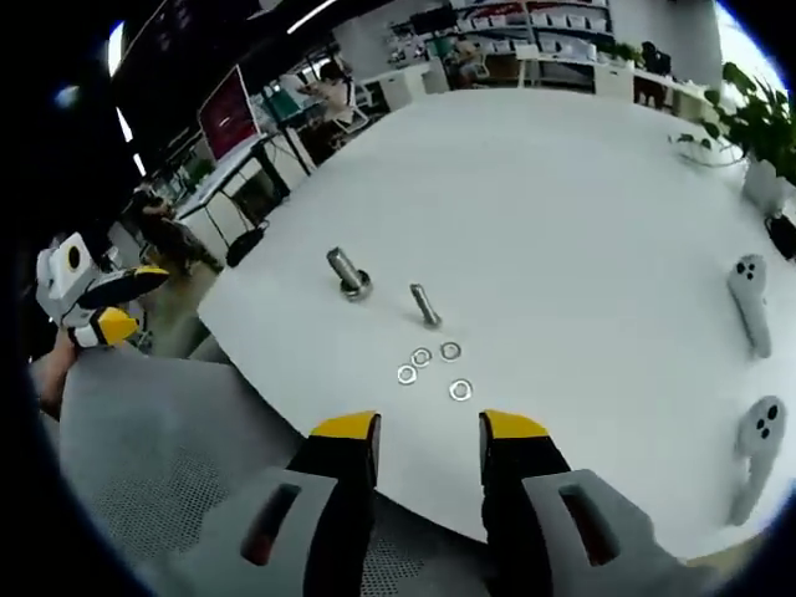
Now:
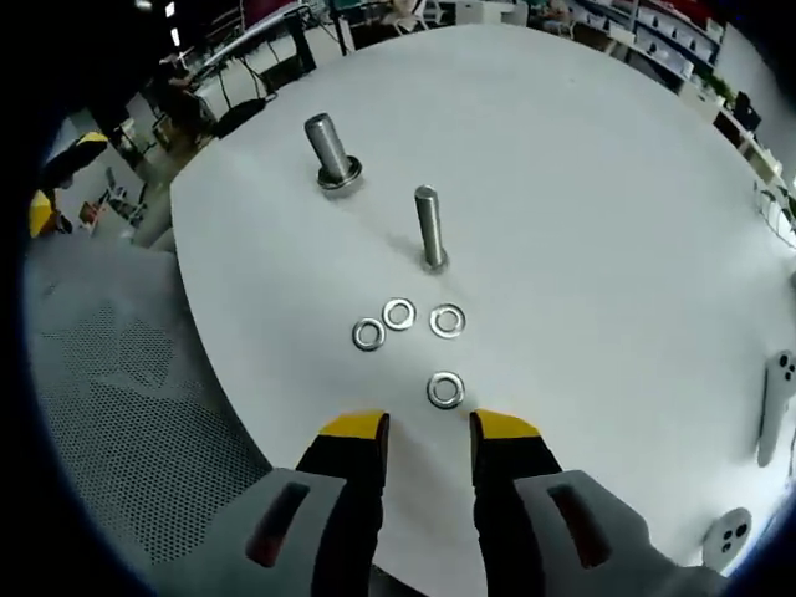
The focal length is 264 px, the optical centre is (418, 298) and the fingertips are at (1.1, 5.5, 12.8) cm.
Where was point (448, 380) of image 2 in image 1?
[461, 385]
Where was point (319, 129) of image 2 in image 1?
[338, 261]
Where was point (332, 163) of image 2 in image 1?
[351, 279]
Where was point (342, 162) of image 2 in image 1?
[356, 276]
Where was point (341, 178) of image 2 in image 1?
[358, 287]
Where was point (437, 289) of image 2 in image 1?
[439, 337]
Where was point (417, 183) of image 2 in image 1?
[407, 276]
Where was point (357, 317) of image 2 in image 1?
[397, 367]
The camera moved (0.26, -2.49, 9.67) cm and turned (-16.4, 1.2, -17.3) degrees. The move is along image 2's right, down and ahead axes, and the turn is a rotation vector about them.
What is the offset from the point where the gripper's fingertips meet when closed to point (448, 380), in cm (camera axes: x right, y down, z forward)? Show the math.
Same point in image 1: (461, 385)
Lens distortion: small
Corrected for the turn = (461, 385) rotated by (16.4, -1.2, 17.3) degrees = (438, 315)
Parallax in y = 315 - 380 = -65 px
Pixels from centre = 315 - 298 = 17 px
Depth = (focal length * move down - pixels from centre * move ahead) / parallax = (264 * (-2.49) - 17 * 9.67) / (-65) = (-657.36 - 164.39) / (-65) = -821.75 / (-65) = 12.6 cm
Right of the camera ~ 1.5 cm
Down from the camera ~ 4.1 cm
Offset = (right, down, depth) - fingertips = (1.5, 4.1, 12.6) - (1.1, 5.5, 12.8) = (0.4, -1.4, -0.2) cm
Between the fingers? maybe
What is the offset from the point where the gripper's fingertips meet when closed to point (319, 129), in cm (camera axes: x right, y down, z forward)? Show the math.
Same point in image 1: (338, 261)
Lens distortion: too large to triangulate
Depth ~ 13.6 cm
Right of the camera ~ -6.4 cm
Down from the camera ~ -10.9 cm
Offset = (right, down, depth) - fingertips = (-6.4, -10.9, 13.6) - (1.1, 5.5, 12.8) = (-7.5, -16.4, 0.8) cm
Between the fingers? no
